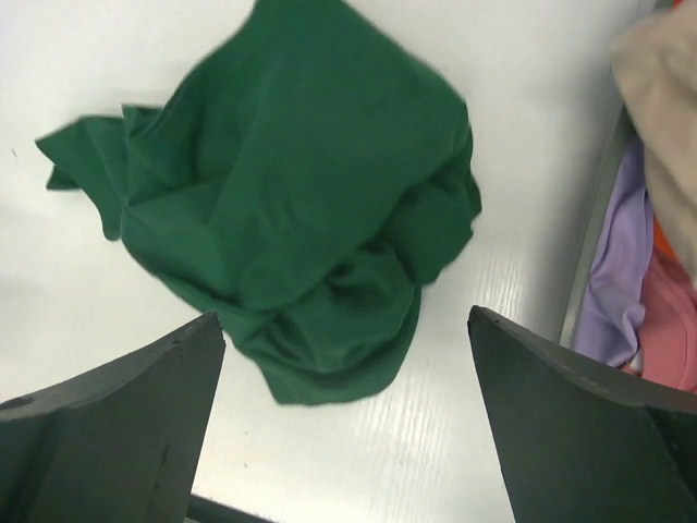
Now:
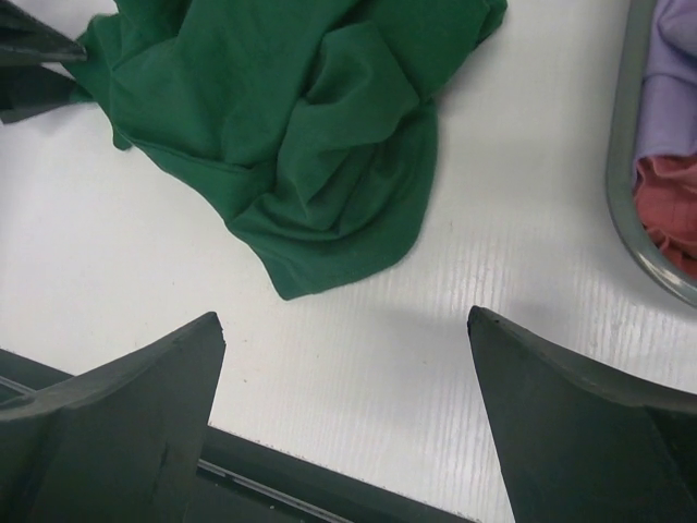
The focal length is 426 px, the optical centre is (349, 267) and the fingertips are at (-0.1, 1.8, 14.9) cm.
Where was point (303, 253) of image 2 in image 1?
[303, 379]
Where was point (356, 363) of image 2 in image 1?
[340, 462]
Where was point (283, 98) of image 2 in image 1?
[308, 279]
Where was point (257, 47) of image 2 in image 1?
[287, 230]
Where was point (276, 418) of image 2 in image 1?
[272, 499]
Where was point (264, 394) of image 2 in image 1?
[262, 478]
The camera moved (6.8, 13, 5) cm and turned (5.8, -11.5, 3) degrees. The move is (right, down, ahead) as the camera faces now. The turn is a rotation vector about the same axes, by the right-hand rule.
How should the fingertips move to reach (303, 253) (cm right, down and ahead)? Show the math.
Same point in image 1: (303, 379)
Lens distortion: small
Without the rotation = (303, 379) rotated by (-5.8, 11.5, -3) degrees = (396, 427)
Shift in y = 427 - 253 = 174 px
Pixels from centre = 427 - 267 = 160 px
Depth = (focal length · move down - pixels from centre · move ahead) / shift = (426 · 13 - 160 · 5) / 174 = (5538 - 800) / 174 = 4738 / 174 = 27.2 cm
Right of the camera = (x - centre x) · depth / focal length = (303 - 349) · 27.2 / 426 = -2.9 cm
Down from the camera = (y - centre y) · depth / focal length = (253 - 267) · 27.2 / 426 = -0.9 cm
From the fingertips = (right, down, depth) - fingertips = (-2.9, -0.9, 27.2) - (-0.1, 1.8, 14.9) = (-2.8, -2.7, 12.3) cm
If I closed now, would that point be between the fingertips? no
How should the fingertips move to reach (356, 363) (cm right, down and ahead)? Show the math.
Same point in image 1: (340, 462)
Lens distortion: small
Without the rotation = (340, 462) rotated by (-5.8, 11.5, -3) degrees = (441, 519)
Shift in y = 519 - 363 = 156 px
Pixels from centre = 519 - 267 = 252 px
Depth = (focal length · move down - pixels from centre · move ahead) / shift = (426 · 13 - 252 · 5) / 156 = (5538 - 1260) / 156 = 4278 / 156 = 27.4 cm
Right of the camera = (x - centre x) · depth / focal length = (356 - 349) · 27.4 / 426 = 0.5 cm
Down from the camera = (y - centre y) · depth / focal length = (363 - 267) · 27.4 / 426 = 6.2 cm
From the fingertips = (right, down, depth) - fingertips = (0.5, 6.2, 27.4) - (-0.1, 1.8, 14.9) = (0.6, 4.4, 12.5) cm
If I closed now, would that point be between the fingertips? no
